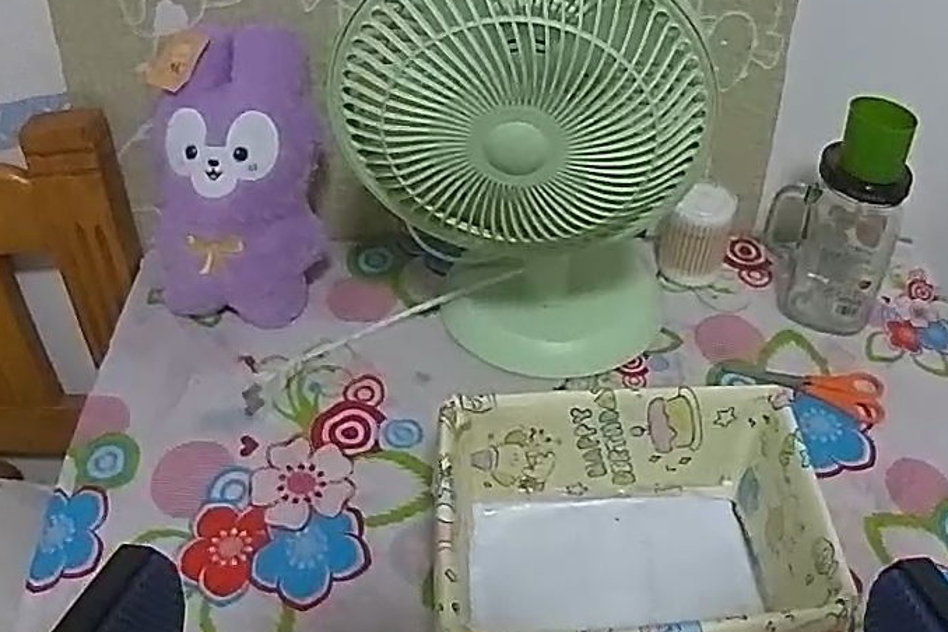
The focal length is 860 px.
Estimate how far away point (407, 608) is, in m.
0.471
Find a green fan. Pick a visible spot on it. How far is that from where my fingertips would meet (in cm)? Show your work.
Where the fingertips would meet: at (520, 535), depth ~ 13.1 cm
Green fan: at (522, 80), depth ~ 42.2 cm
Forward = object depth - fingertip depth = 42.2 - 13.1 = 29.1 cm
Right of the fingertips ~ 0.0 cm
Down from the fingertips ~ -15.1 cm
Straight-line distance = sqrt(forward**2 + right**2 + down**2) = sqrt(29.1**2 + 0.0**2 + (-15.1)**2) = 32.8 cm
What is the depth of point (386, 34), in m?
0.428
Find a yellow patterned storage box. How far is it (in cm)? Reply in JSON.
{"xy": [622, 441], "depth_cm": 48.8}
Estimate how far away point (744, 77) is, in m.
0.678
